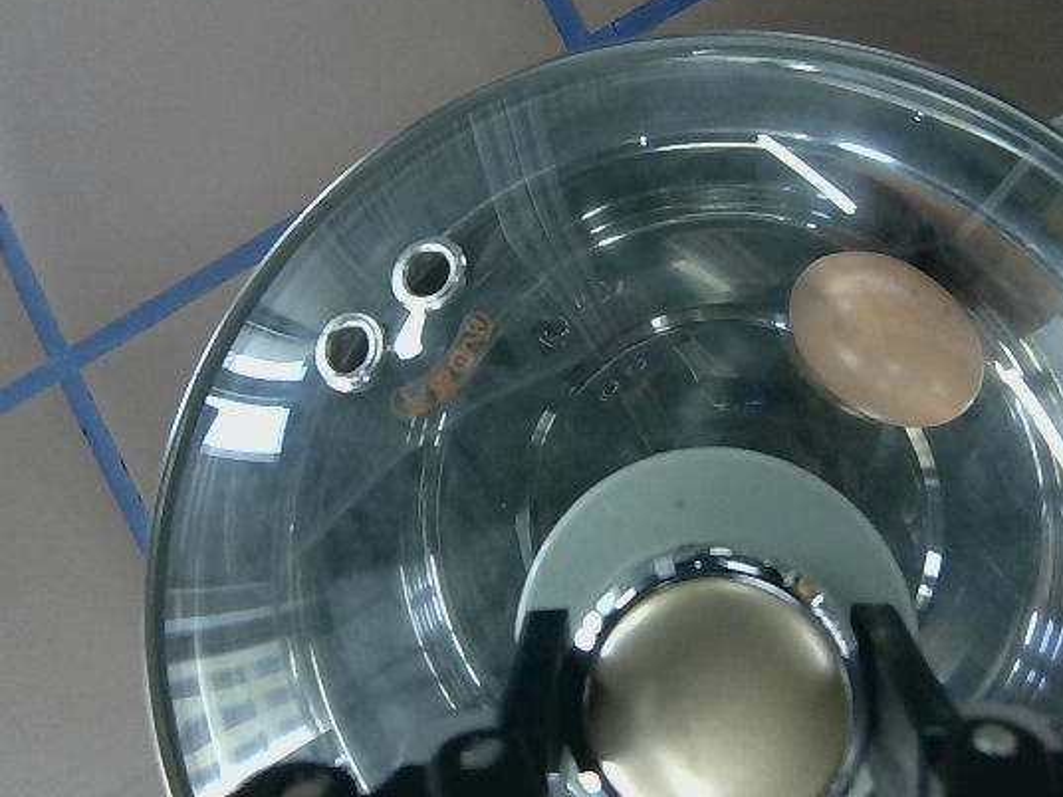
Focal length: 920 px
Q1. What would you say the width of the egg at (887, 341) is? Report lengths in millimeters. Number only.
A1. 57

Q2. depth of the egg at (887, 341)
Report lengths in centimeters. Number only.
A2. 24.5

